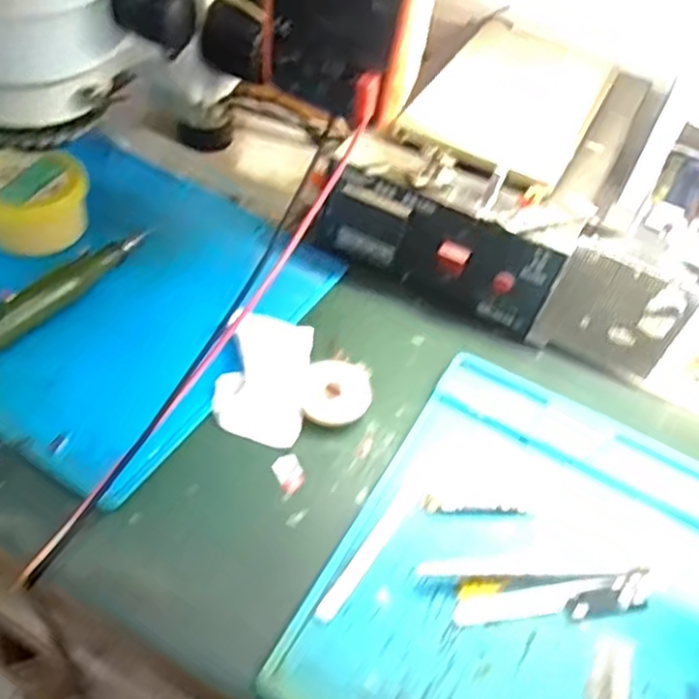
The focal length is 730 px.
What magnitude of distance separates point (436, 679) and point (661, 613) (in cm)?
12.6

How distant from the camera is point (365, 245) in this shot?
0.502m

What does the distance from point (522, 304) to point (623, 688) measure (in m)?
0.228

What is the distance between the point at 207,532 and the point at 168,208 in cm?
25.5

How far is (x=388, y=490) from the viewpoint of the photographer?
40.9cm

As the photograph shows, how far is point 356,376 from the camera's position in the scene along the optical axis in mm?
456

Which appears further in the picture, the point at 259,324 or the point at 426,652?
the point at 259,324

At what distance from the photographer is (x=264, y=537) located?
382 millimetres

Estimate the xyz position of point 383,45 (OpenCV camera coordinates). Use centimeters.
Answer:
(1.7, -15.4, 37.1)

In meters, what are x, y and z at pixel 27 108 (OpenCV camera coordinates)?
(-0.164, -0.122, 0.360)

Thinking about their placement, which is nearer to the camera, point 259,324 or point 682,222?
point 259,324

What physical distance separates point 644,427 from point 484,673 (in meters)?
0.200

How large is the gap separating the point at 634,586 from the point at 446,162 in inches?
10.21

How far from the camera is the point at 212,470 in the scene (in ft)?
1.323

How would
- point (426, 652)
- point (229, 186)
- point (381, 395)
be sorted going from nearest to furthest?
point (426, 652) → point (381, 395) → point (229, 186)

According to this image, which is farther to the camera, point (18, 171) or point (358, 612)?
point (18, 171)

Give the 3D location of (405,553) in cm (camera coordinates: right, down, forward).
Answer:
(2.9, 10.7, 38.5)

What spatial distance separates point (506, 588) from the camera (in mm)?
380

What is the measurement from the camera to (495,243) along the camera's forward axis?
0.457 m

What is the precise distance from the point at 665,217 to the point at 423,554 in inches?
15.01

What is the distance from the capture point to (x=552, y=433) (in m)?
0.451

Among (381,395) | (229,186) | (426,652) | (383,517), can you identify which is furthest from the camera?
(229,186)

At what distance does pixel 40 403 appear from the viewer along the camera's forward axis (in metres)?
0.409
